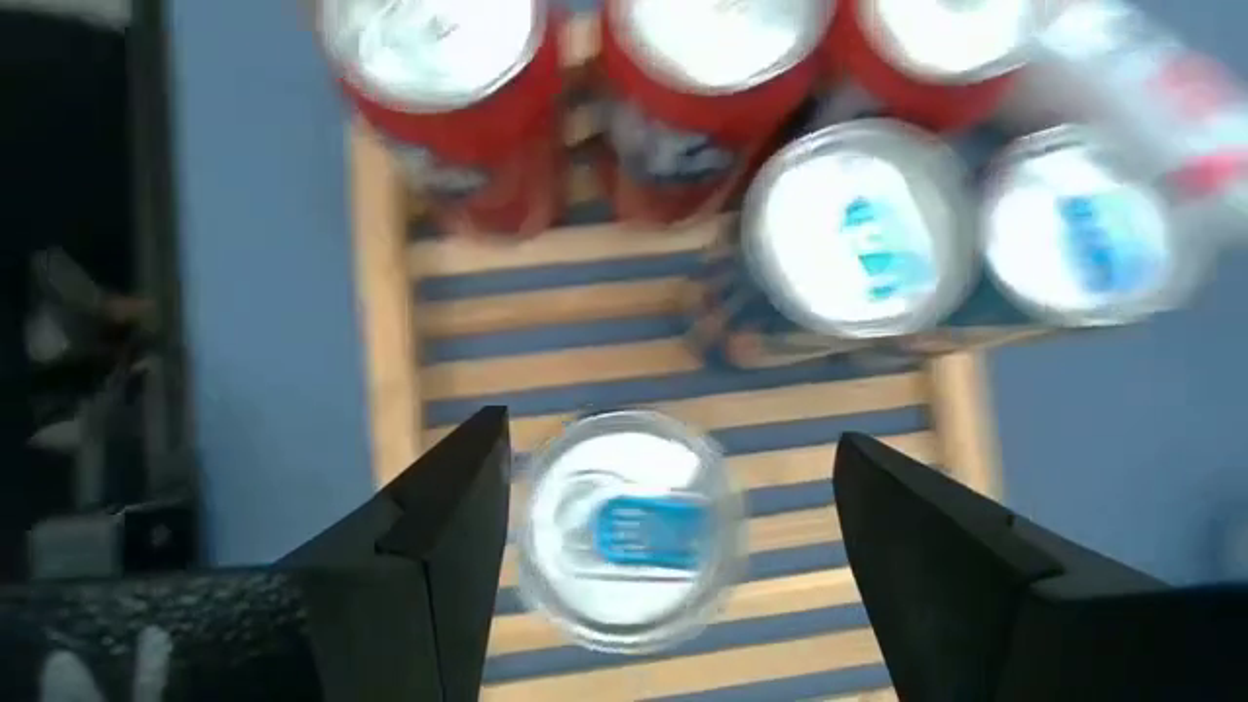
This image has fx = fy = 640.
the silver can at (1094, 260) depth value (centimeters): 15
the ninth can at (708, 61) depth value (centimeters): 16
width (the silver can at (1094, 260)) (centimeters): 5
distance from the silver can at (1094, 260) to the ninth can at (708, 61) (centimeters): 11
